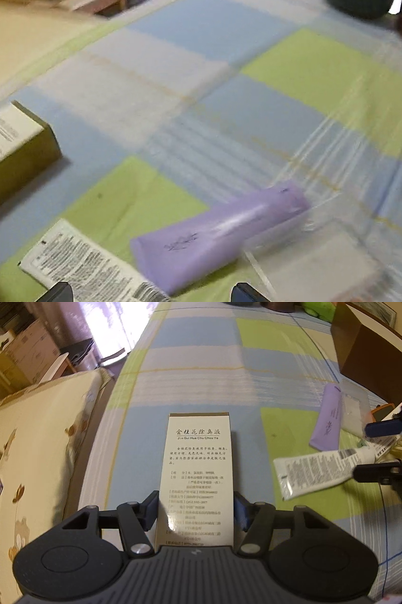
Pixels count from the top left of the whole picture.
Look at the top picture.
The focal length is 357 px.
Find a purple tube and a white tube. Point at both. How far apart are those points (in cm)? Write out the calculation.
Purple tube: pixel (219, 241), depth ≈ 18.9 cm
White tube: pixel (105, 284), depth ≈ 18.8 cm
Gap in the image plane ≈ 6.5 cm
Depth gap = 18.9 − 18.8 = 0.1 cm
Distance = √(gap in the image plane² + depth gap²) = √(6.5² + 0.1²) = 6.5 cm
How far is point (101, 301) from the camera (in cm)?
18.0
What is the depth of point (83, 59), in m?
0.351
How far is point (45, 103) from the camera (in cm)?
30.8
